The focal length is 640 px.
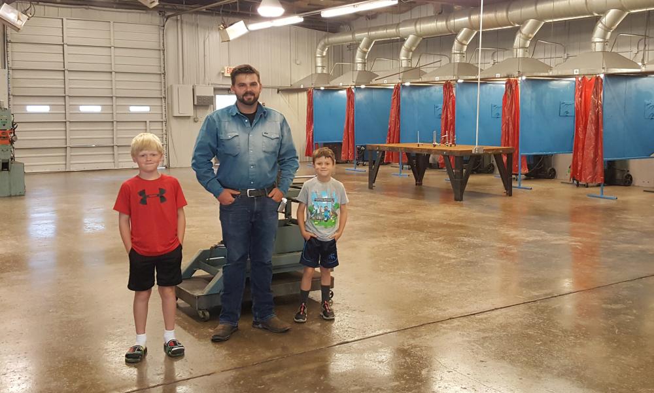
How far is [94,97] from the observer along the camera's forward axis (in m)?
15.8

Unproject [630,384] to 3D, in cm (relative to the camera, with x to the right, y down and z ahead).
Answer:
(146, 90, 306)

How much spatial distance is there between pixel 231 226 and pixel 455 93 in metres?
10.8

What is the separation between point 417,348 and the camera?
3.55m

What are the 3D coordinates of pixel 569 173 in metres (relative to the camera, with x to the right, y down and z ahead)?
(4.98, -0.48, 13.05)

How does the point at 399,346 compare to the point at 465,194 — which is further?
the point at 465,194

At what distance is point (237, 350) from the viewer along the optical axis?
3.52m

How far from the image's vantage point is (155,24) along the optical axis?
16375 mm

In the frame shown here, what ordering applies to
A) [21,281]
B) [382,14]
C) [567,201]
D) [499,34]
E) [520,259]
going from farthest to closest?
[382,14]
[499,34]
[567,201]
[520,259]
[21,281]

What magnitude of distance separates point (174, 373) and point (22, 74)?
44.9 ft

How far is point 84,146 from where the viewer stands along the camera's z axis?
15.7 metres

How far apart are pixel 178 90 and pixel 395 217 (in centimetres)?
999

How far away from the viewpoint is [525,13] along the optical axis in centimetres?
1209

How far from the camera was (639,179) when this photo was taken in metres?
12.1

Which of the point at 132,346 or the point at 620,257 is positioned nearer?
the point at 132,346

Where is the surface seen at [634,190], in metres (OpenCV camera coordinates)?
(5.55, -0.11, 11.51)

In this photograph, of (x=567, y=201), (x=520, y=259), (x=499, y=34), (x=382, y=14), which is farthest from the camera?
(x=382, y=14)

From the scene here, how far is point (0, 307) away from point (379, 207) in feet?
19.2

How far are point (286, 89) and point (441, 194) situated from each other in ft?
29.4

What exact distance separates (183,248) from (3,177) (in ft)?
17.6

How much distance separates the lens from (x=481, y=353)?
11.4 feet

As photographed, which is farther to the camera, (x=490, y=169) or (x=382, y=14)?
(x=382, y=14)

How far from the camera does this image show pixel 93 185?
486 inches
